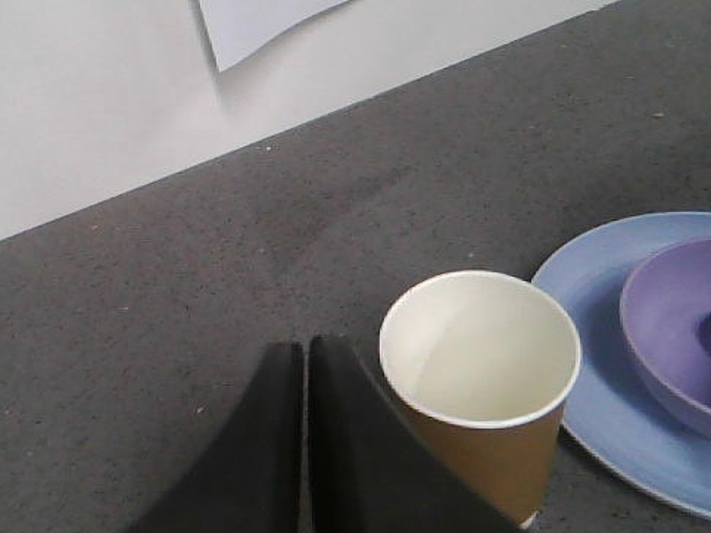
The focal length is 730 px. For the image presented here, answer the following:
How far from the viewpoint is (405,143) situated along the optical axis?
0.632m

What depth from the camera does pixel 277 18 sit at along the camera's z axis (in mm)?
594

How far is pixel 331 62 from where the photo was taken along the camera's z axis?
26.65 inches

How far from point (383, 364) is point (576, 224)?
271 millimetres

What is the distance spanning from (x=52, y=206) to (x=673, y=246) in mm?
500

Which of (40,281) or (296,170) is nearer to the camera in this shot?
(40,281)

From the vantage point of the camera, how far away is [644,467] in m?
0.380

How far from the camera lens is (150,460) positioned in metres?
0.439

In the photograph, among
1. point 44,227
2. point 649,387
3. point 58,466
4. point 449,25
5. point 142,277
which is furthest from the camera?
point 449,25

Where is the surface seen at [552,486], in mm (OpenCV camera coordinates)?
(103, 115, 403)

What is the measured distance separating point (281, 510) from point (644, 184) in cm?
54.0

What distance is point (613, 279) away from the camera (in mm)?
485

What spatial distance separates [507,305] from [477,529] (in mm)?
294

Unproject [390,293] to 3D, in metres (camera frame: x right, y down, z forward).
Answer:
(0.025, 0.019, 0.512)

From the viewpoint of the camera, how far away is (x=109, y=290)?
547 mm

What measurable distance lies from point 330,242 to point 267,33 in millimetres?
190

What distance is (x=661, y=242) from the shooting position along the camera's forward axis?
498 millimetres

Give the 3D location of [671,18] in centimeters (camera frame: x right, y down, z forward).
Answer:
(31.0, -24.4, 72.1)

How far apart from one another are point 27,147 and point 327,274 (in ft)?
0.943

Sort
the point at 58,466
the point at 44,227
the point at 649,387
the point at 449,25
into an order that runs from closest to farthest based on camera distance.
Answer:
the point at 649,387
the point at 58,466
the point at 44,227
the point at 449,25

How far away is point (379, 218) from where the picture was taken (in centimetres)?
56.9

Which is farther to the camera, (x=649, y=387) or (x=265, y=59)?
(x=265, y=59)

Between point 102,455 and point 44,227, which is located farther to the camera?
point 44,227
